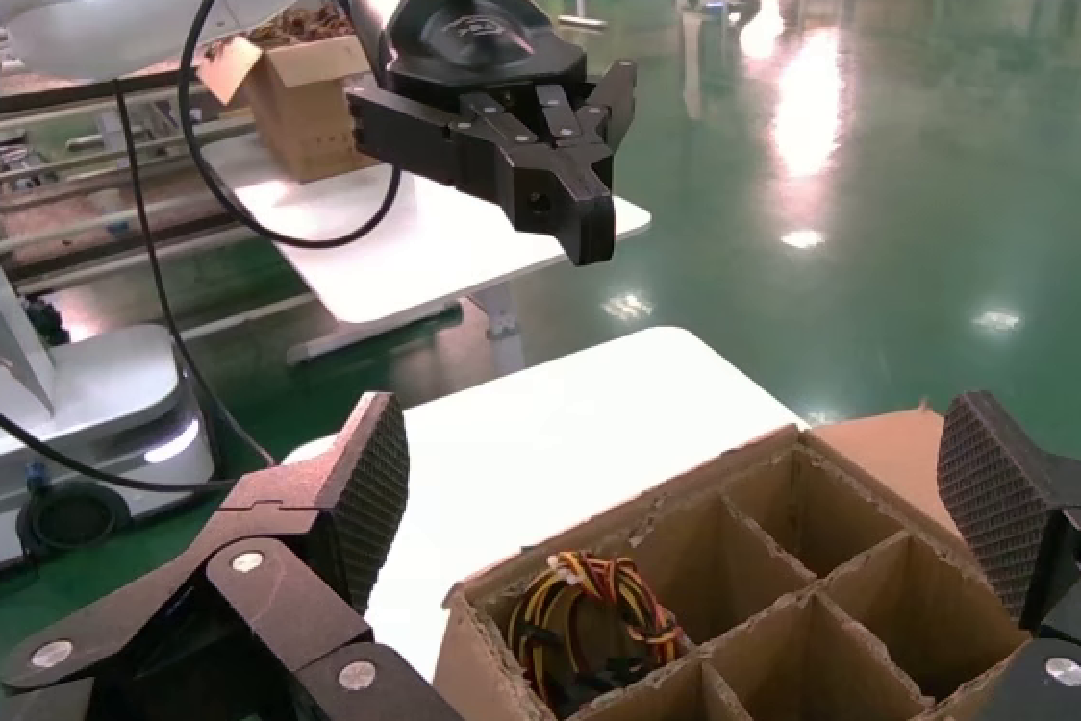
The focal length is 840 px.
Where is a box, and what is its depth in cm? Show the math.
Position in the image: (289, 79)
Endpoints: (281, 47), (292, 175)
Span in the image = √((292 − 281)² + (175 − 47)²) = 128 px
True span ≈ 27.5 cm
Distance from the camera = focal length × true span / span in the image = 840 × 27.5 / 128 = 180.5 cm
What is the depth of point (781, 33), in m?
5.425
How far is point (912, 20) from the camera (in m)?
5.488
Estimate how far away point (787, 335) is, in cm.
248.6
